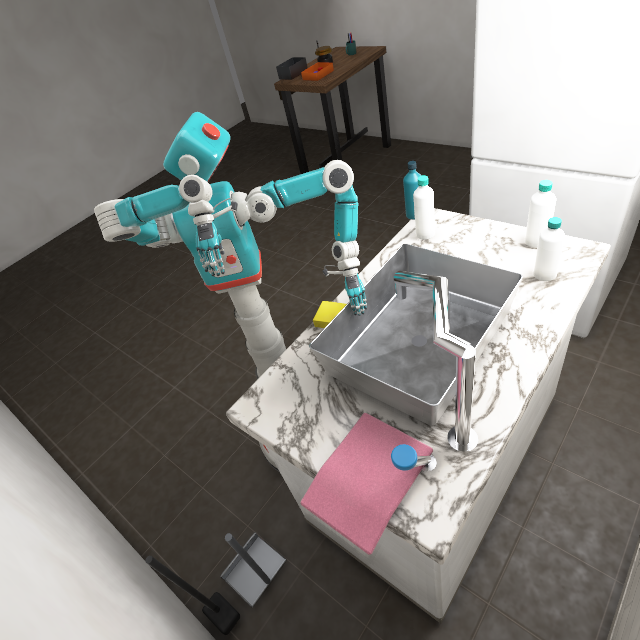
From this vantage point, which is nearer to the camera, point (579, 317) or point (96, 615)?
point (96, 615)

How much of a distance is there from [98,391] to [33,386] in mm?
490

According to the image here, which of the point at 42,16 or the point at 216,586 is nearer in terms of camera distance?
the point at 216,586

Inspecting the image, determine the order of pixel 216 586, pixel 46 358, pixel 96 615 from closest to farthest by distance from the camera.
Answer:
1. pixel 96 615
2. pixel 216 586
3. pixel 46 358

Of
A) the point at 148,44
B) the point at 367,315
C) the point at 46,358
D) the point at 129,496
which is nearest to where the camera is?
the point at 367,315

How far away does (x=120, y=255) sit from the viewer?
3662 mm

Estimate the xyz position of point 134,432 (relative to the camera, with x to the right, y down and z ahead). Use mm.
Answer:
(-968, 587, 2346)

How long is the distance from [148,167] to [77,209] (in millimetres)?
837

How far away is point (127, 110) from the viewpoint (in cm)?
425.6

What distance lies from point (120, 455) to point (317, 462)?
1563 mm

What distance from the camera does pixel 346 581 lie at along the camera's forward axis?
5.437 feet

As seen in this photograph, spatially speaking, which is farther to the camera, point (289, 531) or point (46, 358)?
point (46, 358)

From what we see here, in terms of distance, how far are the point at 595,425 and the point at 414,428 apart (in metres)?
1.208

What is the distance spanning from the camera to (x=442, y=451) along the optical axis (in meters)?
1.059

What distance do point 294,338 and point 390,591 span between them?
1372 mm

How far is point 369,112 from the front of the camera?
4140 millimetres

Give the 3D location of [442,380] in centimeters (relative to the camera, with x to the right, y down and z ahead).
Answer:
(32.5, 16.1, 119.4)

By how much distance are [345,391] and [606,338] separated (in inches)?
63.59

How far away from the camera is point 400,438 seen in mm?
1089

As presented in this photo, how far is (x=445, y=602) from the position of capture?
1.415 meters

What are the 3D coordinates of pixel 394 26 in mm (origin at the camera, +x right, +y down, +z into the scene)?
(578, -2276, 3487)

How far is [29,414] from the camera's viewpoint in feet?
8.508

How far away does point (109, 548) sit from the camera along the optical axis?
1.449m
